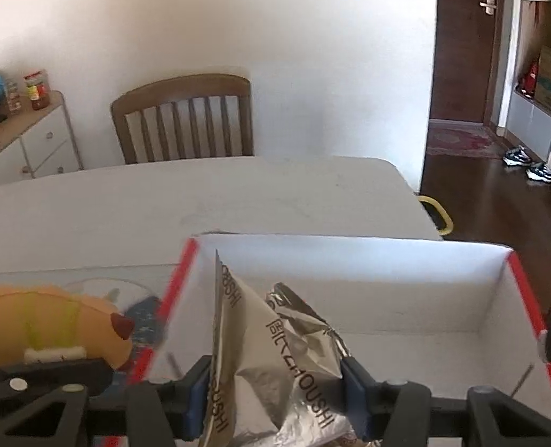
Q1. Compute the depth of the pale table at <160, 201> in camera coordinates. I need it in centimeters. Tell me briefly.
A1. The depth of the pale table at <160, 201> is 60.3 centimeters.

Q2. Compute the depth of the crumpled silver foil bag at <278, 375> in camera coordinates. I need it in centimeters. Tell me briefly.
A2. The depth of the crumpled silver foil bag at <278, 375> is 11.5 centimeters.

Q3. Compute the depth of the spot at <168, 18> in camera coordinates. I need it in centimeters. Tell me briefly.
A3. The depth of the spot at <168, 18> is 112.0 centimeters.

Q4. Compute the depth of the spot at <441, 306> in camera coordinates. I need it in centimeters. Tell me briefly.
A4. The depth of the spot at <441, 306> is 33.5 centimeters.

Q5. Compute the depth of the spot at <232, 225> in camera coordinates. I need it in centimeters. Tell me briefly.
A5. The depth of the spot at <232, 225> is 53.4 centimeters.

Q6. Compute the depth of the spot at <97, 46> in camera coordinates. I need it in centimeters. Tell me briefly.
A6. The depth of the spot at <97, 46> is 115.4 centimeters.

